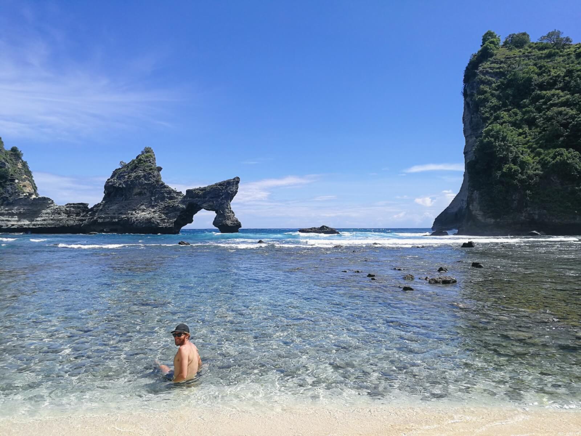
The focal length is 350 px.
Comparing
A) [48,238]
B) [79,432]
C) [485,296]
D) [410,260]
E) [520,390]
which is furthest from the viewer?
[48,238]

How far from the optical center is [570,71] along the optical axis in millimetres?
61094

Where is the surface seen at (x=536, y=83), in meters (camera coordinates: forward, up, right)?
(63.66, 24.20, 44.19)

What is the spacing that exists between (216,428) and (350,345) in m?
3.87

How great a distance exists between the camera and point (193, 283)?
16328 millimetres

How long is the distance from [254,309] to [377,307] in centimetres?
392

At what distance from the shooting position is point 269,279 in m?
17.6

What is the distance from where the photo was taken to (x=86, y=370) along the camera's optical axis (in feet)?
21.4

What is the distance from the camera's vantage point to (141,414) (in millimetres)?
4941

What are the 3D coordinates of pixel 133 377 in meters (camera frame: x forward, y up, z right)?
(6.24, -2.81, -2.77)

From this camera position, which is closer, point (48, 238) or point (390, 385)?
point (390, 385)

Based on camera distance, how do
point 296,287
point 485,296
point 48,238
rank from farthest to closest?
point 48,238, point 296,287, point 485,296

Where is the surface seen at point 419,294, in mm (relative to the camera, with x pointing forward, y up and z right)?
(13375, -2875, 4879)

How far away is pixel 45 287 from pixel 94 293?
2.98 metres

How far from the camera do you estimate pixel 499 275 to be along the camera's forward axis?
58.2ft

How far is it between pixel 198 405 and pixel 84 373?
2.64 m

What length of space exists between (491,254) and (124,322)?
28189 mm

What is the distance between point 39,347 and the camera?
7691mm

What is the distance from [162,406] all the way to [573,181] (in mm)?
61066

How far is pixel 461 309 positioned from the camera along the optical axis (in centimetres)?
1082

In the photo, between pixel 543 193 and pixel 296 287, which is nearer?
pixel 296 287

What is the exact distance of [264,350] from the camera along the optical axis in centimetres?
752
